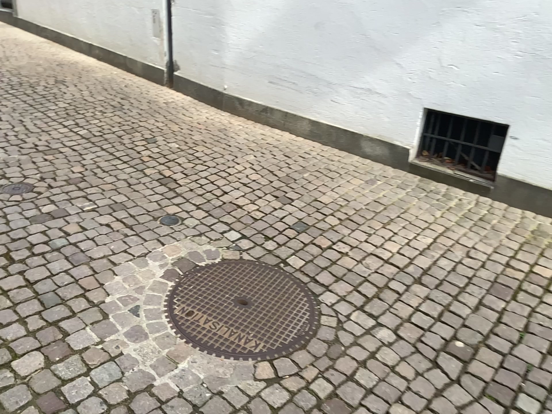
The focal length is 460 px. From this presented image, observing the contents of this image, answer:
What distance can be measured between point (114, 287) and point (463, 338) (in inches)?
64.6

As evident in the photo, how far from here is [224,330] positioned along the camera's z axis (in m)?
2.03

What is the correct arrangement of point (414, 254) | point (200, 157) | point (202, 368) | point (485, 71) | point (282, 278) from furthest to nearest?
point (200, 157) → point (485, 71) → point (414, 254) → point (282, 278) → point (202, 368)

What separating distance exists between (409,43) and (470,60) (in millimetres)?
455

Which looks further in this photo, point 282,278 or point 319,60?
point 319,60

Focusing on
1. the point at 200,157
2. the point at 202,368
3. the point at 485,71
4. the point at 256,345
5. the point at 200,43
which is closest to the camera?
the point at 202,368

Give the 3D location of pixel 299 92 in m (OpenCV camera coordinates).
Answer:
(0.25, -1.02, 4.09)

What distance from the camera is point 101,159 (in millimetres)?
3480

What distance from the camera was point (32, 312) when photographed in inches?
76.7

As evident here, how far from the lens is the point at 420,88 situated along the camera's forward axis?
11.0 feet

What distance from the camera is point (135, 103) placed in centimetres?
480

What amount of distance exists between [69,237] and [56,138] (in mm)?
1642

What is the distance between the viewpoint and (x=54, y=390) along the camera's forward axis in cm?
162

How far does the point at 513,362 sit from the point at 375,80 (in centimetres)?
231

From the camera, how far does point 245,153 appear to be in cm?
379

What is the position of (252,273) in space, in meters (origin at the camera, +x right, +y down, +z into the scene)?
(-0.10, 0.35, 2.42)

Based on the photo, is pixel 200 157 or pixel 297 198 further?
pixel 200 157

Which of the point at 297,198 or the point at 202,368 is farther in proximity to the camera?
the point at 297,198

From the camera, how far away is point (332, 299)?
7.57 ft

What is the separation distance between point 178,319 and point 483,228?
6.51 ft

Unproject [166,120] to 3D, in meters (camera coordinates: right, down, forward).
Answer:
(-1.00, -0.82, 4.38)

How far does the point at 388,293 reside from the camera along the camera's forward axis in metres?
2.36

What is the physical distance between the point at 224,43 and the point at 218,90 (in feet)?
1.56
